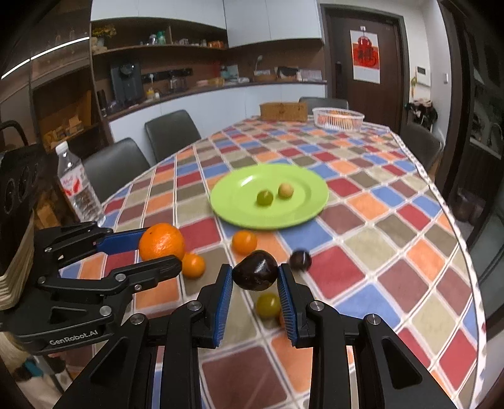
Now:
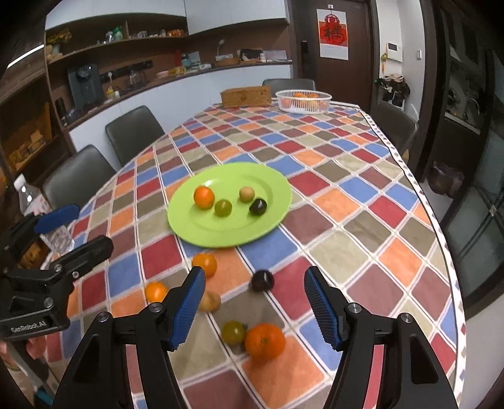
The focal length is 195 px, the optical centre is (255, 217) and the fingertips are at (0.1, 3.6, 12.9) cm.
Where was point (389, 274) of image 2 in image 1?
[415, 269]
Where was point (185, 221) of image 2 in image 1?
[227, 206]
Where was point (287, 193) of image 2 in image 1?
[324, 192]
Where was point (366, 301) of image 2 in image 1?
[395, 288]
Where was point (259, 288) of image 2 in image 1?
[297, 266]
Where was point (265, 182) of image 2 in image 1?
[304, 182]
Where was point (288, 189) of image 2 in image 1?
[325, 189]
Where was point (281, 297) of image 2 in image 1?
[317, 277]
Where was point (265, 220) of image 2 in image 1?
[303, 212]
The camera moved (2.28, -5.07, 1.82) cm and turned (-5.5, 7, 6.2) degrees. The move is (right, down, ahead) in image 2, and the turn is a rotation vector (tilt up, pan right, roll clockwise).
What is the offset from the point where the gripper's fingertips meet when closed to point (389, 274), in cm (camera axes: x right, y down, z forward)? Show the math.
In image 1: (415, 269)
Lens distortion: too large to triangulate
Depth: about 21.5 cm
Right of the camera: about 18.7 cm
Down from the camera: about 8.0 cm
From the fingertips = (right, down, depth) - fingertips = (18.7, 8.0, 21.5) - (0.1, 3.6, 12.9) = (18.6, 4.4, 8.6) cm
Would closing now pinch that exact spot? no
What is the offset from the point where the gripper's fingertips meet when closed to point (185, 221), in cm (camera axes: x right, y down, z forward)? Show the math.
In image 1: (227, 206)
Lens distortion: small
Without the rotation = (227, 206) rotated by (5.5, -7, -6.2) degrees = (200, 191)
Disparity in y = 191 - 221 = -30 px
Pixels from centre = 191 - 217 = -26 px
Depth = (focal length * move down - pixels from centre * move ahead) / disparity = (195 * (-5.07) - (-26) * 1.82) / (-30) = (-988.65 - (-47.32)) / (-30) = -941.33 / (-30) = 31.4 cm
Right of the camera: about -11.8 cm
Down from the camera: about 0.8 cm
From the fingertips = (right, down, depth) - fingertips = (-11.8, 0.8, 31.4) - (0.1, 3.6, 12.9) = (-11.9, -2.8, 18.5) cm
Would closing now pinch that exact spot? no
